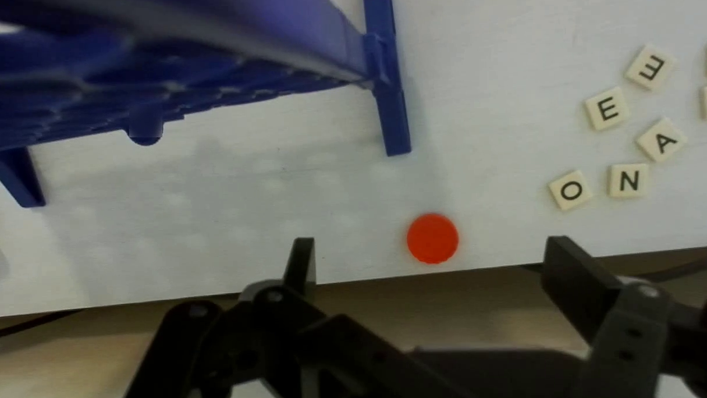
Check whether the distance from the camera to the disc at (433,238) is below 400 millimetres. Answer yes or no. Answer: Yes.
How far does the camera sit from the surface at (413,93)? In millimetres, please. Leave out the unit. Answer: 254
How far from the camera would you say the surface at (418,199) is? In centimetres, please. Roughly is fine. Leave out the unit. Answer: 27
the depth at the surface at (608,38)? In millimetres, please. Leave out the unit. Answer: 232
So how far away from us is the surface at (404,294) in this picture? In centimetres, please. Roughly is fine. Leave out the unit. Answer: 38
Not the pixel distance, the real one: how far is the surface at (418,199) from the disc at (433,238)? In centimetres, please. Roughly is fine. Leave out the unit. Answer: 3
